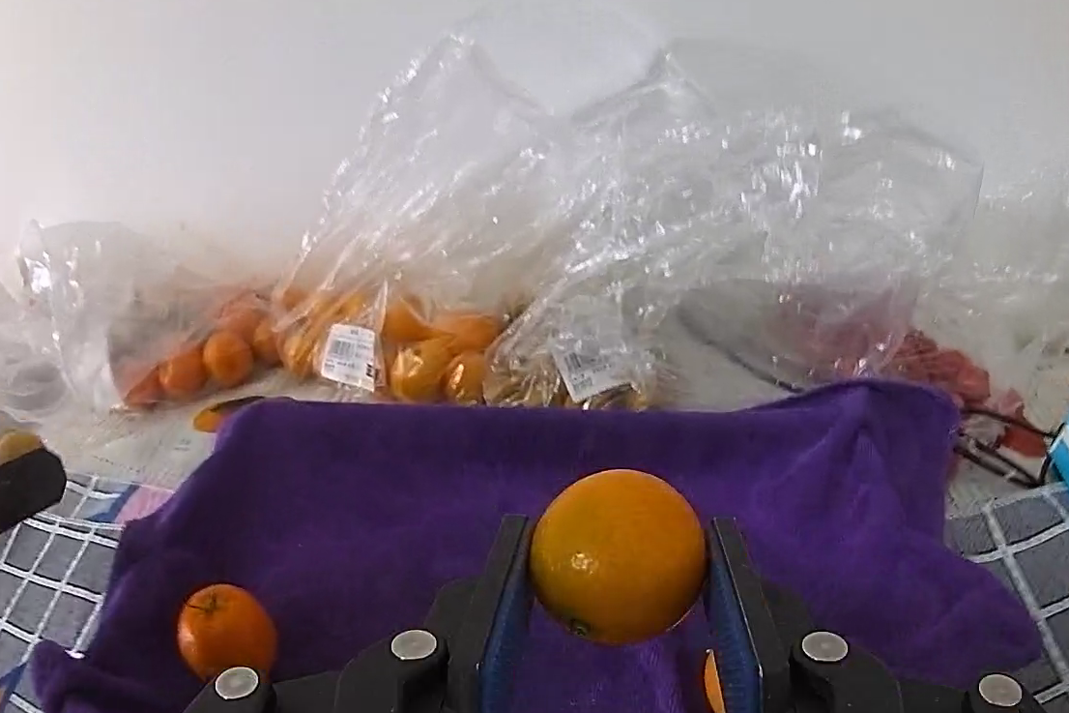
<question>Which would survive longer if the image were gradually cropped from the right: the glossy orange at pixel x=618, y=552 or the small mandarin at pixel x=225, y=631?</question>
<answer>the small mandarin</answer>
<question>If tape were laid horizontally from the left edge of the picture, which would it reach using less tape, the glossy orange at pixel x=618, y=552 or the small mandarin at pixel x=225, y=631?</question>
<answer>the small mandarin</answer>
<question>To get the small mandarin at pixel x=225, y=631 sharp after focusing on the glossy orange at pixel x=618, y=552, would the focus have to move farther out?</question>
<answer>yes</answer>
